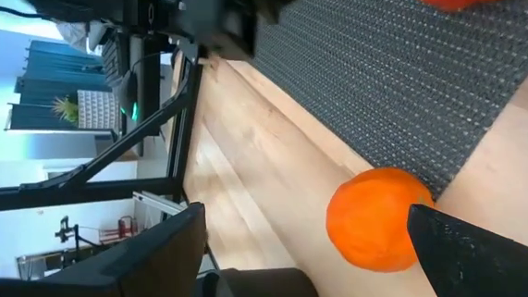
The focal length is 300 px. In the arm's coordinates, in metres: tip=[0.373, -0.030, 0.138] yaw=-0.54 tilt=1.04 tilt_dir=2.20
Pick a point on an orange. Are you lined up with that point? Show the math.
Orange: at (380, 218)
Spot straight below the gripper: (493, 193)
Offset right in the image ≈ -0.037 m
Offset up in the image ≈ -0.015 m
Image right, in the arm's axes = (cos(yaw), sin(yaw)) = (cos(-0.54), sin(-0.54)) = (0.858, -0.514)
Image up, in the arm's axes = (-sin(yaw), cos(yaw)) = (0.514, 0.858)
Move = offset right × image right + offset up × image up = -0.037 × (0.858, -0.514) + (-0.015) × (0.514, 0.858) = (-0.039, 0.006) m
New position = tip + move = (0.373, -0.030) + (-0.039, 0.006) = (0.334, -0.024) m
Distance to move = √((-0.039)² + 0.006²) = 0.039 m
Lined up (within 0.02 m)? 0.039 ≥ 0.02, so no
